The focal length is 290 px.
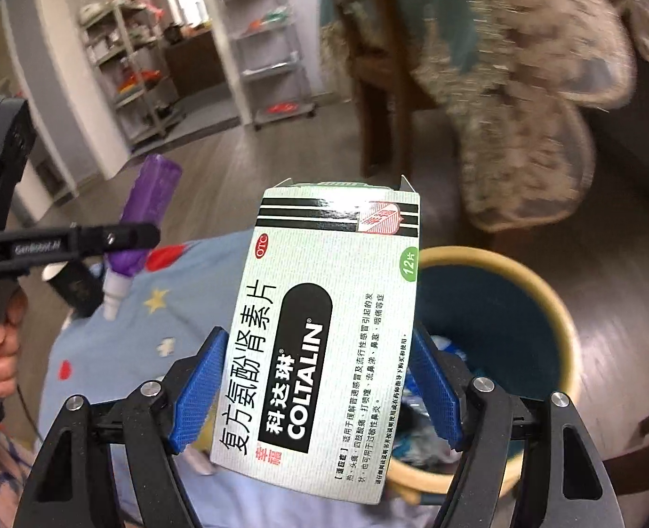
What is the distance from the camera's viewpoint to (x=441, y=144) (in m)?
1.002

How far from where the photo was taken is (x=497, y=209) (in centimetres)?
27.9

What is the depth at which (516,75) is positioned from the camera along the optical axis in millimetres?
164

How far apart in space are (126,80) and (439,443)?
2774 mm

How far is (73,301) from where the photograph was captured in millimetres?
354

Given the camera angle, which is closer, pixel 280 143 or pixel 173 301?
pixel 173 301

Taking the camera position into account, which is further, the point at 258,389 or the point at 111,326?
the point at 111,326

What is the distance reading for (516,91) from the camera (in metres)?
0.174

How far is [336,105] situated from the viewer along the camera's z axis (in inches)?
58.76

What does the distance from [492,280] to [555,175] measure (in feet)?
0.475

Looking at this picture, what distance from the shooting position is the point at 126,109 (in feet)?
5.865

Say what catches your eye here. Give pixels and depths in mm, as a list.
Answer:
- bin (548, 302): 242 mm
- medicine box (318, 335): 101 mm

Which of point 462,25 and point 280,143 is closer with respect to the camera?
point 462,25

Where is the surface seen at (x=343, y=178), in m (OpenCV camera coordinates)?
(0.066, -0.288, 0.947)

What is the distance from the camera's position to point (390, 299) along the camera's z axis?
101mm

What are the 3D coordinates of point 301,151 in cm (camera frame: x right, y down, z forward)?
(-9.5, -46.9, 114.7)

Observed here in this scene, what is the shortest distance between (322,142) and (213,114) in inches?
54.34

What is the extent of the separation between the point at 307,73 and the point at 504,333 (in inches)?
62.22
